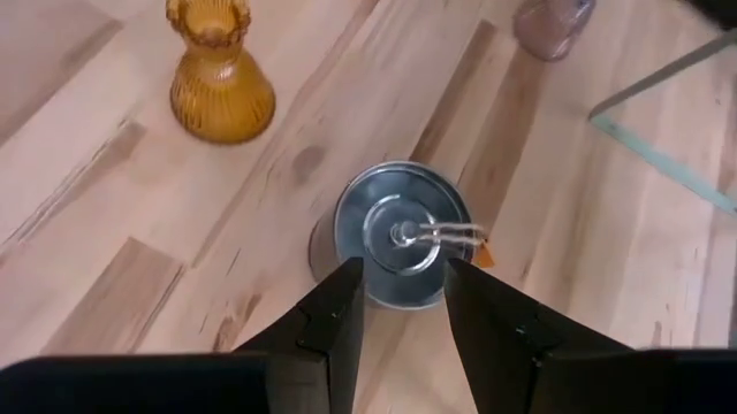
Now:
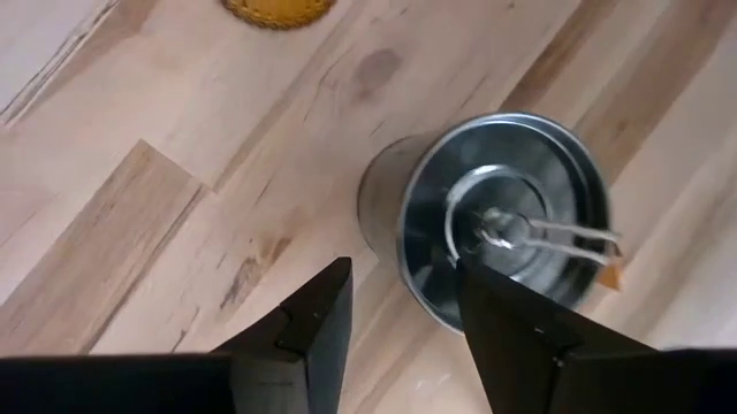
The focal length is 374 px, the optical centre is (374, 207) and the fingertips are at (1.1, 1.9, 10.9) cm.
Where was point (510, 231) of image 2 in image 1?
[409, 234]
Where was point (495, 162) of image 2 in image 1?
[391, 193]
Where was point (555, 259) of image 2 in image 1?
[443, 247]
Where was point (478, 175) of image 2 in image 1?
[382, 203]
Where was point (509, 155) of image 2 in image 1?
[400, 187]
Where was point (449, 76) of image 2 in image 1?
[361, 157]
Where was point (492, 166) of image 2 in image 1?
[389, 196]
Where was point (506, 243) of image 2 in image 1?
[408, 243]
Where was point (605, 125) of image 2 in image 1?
[479, 174]
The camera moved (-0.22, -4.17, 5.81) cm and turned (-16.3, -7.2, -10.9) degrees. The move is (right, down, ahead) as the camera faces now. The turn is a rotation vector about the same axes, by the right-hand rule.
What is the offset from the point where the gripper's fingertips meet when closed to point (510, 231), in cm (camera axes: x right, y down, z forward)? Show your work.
Same point in image 1: (409, 234)
Lens distortion: small
With the camera's turn undone = (409, 234) rotated by (16.3, 7.2, 10.9) degrees = (463, 137)
Parallax in y = 137 - 231 = -94 px
Pixels from centre = 137 - 207 = -70 px
Depth = (focal length * move down - pixels from centre * move ahead) / parallax = (374 * (-4.17) - (-70) * 5.81) / (-94) = (-1559.58 - (-406.7)) / (-94) = -1152.88 / (-94) = 12.3 cm
Right of the camera = (x - centre x) * depth / focal length = (510 - 374) * 12.3 / 374 = 4.5 cm
Down from the camera = (y - centre y) * depth / focal length = (231 - 207) * 12.3 / 374 = 0.8 cm
From the fingertips = (right, down, depth) - fingertips = (4.5, 0.8, 12.3) - (1.1, 1.9, 10.9) = (3.4, -1.1, 1.4) cm
Between the fingers? no
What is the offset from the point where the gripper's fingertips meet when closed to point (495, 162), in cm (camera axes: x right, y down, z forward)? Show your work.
Same point in image 1: (391, 193)
Lens distortion: small
With the camera's turn undone = (391, 193) rotated by (16.3, 7.2, 10.9) degrees = (454, 90)
Parallax in y = 90 - 162 = -72 px
Pixels from centre = 90 - 207 = -117 px
Depth = (focal length * move down - pixels from centre * move ahead) / parallax = (374 * (-4.17) - (-117) * 5.81) / (-72) = (-1559.58 - (-679.77)) / (-72) = -879.81 / (-72) = 12.2 cm
Right of the camera = (x - centre x) * depth / focal length = (495 - 374) * 12.2 / 374 = 3.9 cm
Down from the camera = (y - centre y) * depth / focal length = (162 - 207) * 12.2 / 374 = -1.5 cm
From the fingertips = (right, down, depth) - fingertips = (3.9, -1.5, 12.2) - (1.1, 1.9, 10.9) = (2.8, -3.4, 1.3) cm
Between the fingers? no
